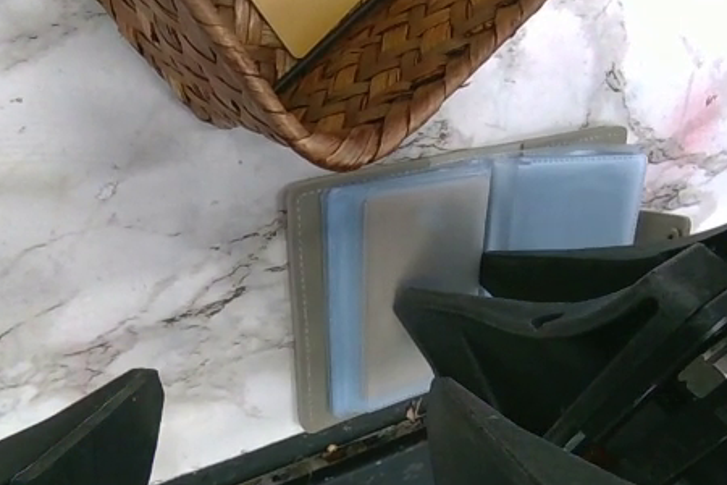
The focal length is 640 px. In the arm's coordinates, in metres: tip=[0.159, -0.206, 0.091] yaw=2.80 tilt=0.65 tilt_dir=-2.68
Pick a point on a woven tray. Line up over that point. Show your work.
Woven tray: pixel (354, 99)
Going straight down, the gripper lands at: (185, 282)
Error right in the picture ~ 0.030 m
Error up in the picture ~ 0.063 m
Picture right, in the arm's axes = (cos(yaw), sin(yaw)) = (cos(2.80), sin(2.80)) = (-0.942, 0.335)
Picture up, in the arm's axes = (-sin(yaw), cos(yaw)) = (-0.335, -0.942)
Move = error right * picture right + error up * picture up = 0.030 * (-0.942, 0.335) + 0.063 * (-0.335, -0.942) = (-0.049, -0.049) m
Goal = tip + move = (0.159, -0.206) + (-0.049, -0.049) = (0.110, -0.255) m
Length of the move = sqrt((-0.049)**2 + (-0.049)**2) = 0.069 m
Lined up before moving (within 0.02 m)? 0.069 >= 0.02, so no
